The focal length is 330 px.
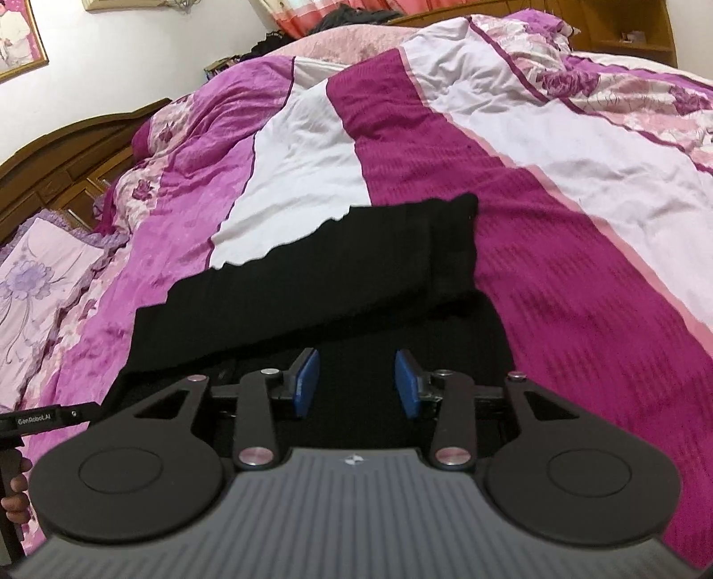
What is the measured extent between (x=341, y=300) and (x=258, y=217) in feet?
1.090

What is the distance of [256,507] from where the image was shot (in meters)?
0.042

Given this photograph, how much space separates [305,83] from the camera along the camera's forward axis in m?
0.938

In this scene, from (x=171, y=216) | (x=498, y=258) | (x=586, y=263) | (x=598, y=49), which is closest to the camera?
(x=586, y=263)

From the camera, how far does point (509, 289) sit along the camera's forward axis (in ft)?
0.766

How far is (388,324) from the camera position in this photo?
254 millimetres

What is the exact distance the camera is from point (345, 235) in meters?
0.382

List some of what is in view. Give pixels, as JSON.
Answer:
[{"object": "pink flowered pillow", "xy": [35, 285]}]

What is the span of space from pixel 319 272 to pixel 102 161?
5.275 feet

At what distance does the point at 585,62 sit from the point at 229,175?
1.016 metres

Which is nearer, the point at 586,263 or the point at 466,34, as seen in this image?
the point at 586,263

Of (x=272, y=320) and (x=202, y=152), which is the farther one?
(x=202, y=152)

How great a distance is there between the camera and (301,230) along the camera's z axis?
0.466 metres

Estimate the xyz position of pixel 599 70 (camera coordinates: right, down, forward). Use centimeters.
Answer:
(57.3, -49.1, 50.6)

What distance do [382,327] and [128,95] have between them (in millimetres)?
2157

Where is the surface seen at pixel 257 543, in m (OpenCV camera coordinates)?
(-0.014, 0.037, 0.034)

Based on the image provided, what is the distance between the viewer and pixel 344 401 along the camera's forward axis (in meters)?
0.219

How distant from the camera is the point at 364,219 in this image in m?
0.390
